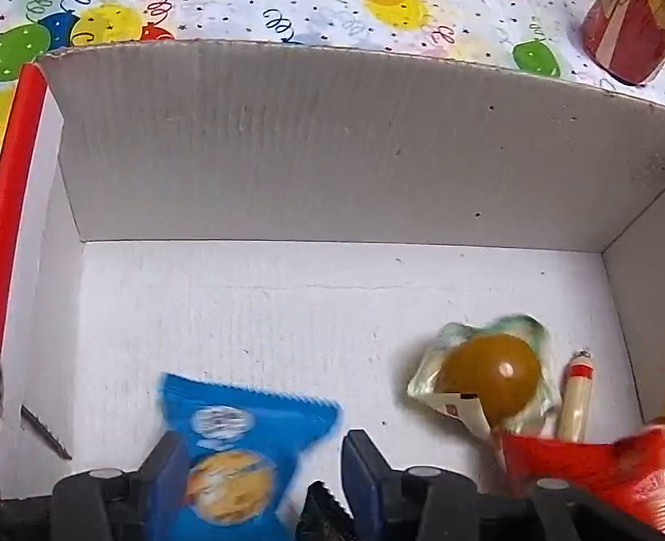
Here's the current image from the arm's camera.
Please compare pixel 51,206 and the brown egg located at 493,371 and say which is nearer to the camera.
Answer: pixel 51,206
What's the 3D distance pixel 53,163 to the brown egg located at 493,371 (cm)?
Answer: 18.1 centimeters
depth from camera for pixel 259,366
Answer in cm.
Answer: 24.1 centimeters
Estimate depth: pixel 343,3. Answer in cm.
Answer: 37.7 centimeters
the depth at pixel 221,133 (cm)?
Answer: 20.6 centimeters
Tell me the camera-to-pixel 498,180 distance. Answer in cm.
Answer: 24.9 centimeters
